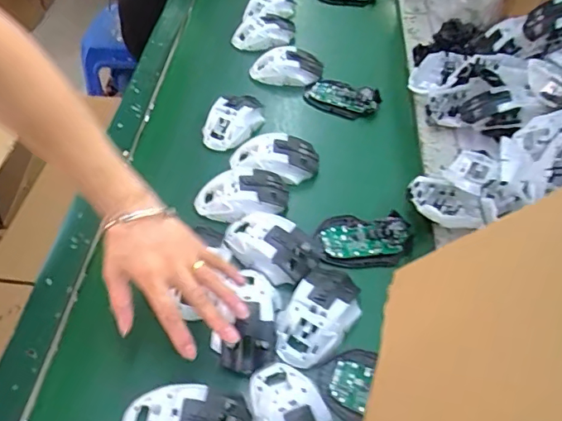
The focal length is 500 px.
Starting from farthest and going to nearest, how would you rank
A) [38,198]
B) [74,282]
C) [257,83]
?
[38,198] → [257,83] → [74,282]

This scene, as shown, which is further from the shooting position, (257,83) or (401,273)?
(257,83)

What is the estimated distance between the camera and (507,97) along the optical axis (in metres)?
0.675

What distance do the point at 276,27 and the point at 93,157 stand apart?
0.513m

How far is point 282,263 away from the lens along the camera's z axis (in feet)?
1.807

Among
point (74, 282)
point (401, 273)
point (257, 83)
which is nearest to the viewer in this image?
point (401, 273)

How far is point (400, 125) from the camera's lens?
0.736 m

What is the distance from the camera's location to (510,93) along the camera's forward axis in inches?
26.67

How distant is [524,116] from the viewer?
26.69 inches

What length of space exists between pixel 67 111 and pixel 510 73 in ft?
1.883

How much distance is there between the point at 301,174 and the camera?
64.9cm

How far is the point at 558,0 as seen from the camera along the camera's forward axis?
0.678 meters

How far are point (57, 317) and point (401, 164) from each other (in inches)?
19.57

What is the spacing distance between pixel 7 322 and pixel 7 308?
0.027m

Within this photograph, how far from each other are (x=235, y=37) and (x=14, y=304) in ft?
2.112

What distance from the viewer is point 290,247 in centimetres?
55.8

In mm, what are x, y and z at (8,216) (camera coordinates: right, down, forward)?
(-787, 17, 1382)

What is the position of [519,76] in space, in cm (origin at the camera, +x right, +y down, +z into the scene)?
(31.7, -17.9, 69.0)

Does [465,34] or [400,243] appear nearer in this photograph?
[400,243]

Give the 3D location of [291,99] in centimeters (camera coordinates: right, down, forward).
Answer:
(1.6, -17.4, 78.3)

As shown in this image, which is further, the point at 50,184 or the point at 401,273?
the point at 50,184

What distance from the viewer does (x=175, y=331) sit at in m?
0.438

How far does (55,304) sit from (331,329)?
0.301 meters
